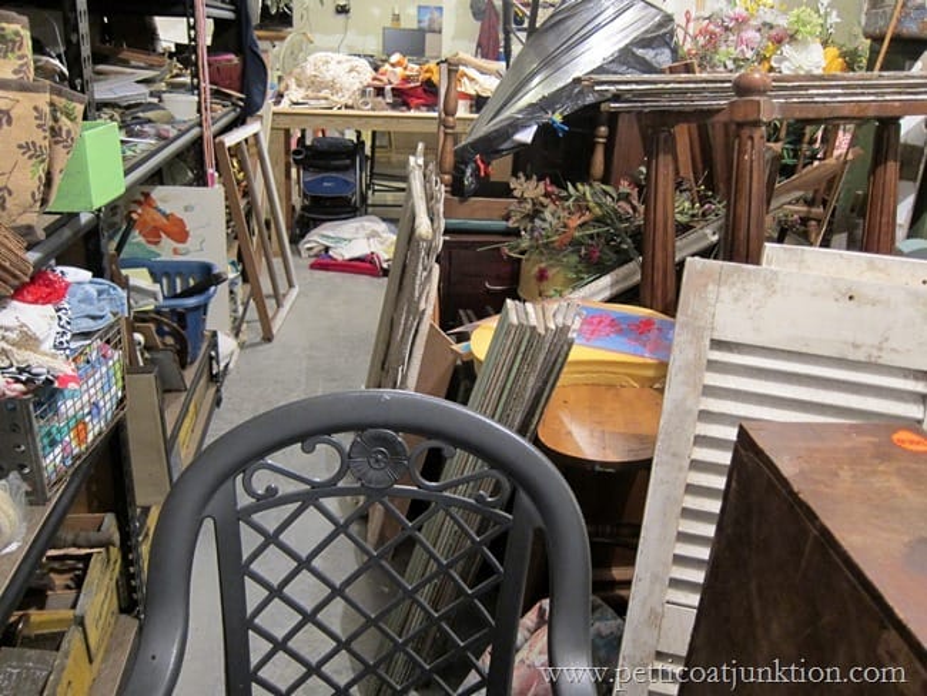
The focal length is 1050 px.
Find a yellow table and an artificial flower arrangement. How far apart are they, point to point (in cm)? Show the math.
Yellow table: pixel (340, 123), depth ≈ 489.5 cm
Artificial flower arrangement: pixel (586, 230), depth ≈ 279.4 cm
Difference in the image plane ≈ 116.7 cm
Depth difference = 489.5 - 279.4 = 210.1 cm
Total distance = √(difference in the image plane² + depth difference²) = √(116.7² + 210.1²) = 240.3 cm
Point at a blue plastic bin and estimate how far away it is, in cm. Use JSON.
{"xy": [173, 285], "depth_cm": 315.6}
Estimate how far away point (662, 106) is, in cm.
239.7
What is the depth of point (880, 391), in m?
1.917
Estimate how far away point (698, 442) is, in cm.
198.2
